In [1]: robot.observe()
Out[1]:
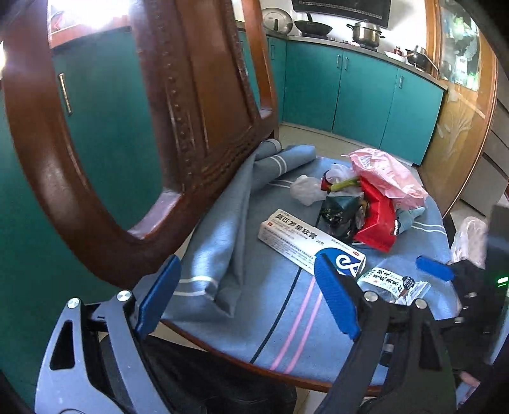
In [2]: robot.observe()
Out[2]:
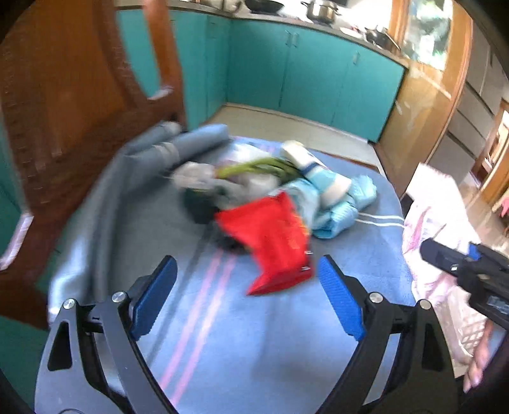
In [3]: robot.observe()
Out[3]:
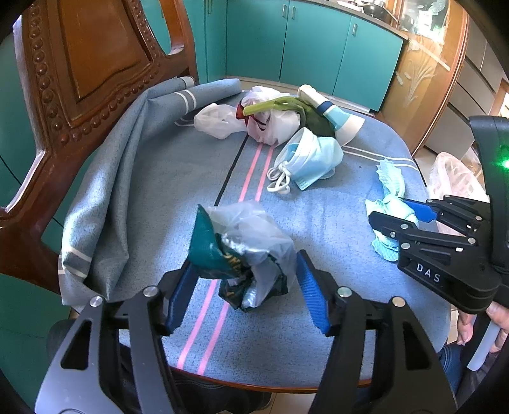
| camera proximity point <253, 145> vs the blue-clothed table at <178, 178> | blue-clothed table at <178, 178> |
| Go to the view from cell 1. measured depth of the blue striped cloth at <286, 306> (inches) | 7 |
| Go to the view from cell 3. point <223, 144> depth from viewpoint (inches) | 9 |
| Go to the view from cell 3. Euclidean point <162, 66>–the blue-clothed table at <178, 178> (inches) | 7 |
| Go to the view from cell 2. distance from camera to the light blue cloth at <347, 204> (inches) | 8 |
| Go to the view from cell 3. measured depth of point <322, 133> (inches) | 8 |
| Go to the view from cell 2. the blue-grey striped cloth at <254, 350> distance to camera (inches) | 5 |
